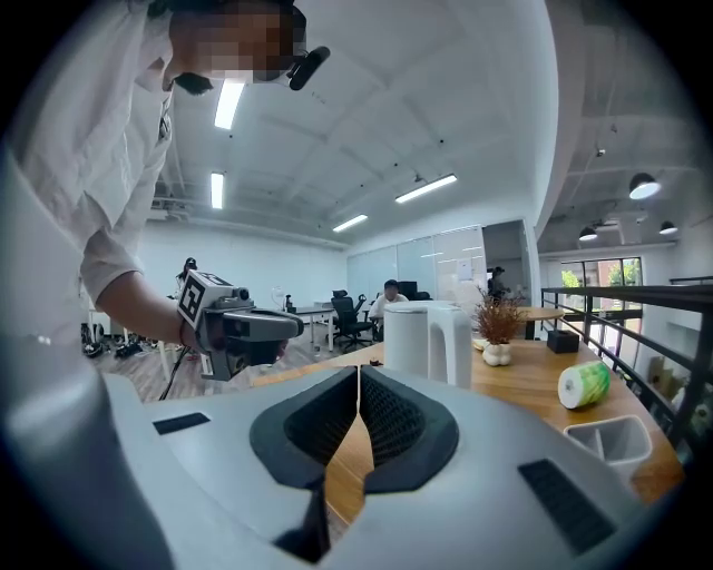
**Question:** At which pixel can you see the kettle, and how far away, in m?
**Answer:** [429, 340], 0.24 m

**Question:** Work out how much farther point [330, 276] lies from the camera than point [279, 224] does.
**Answer:** 1.17 m.

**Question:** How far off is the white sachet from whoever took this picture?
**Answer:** Not in frame.

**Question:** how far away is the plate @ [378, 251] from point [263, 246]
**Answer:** Not in frame.

**Question:** Which one is closer to the lens, point [487, 212] or point [373, 294], in this image?
**Answer:** Point [487, 212].

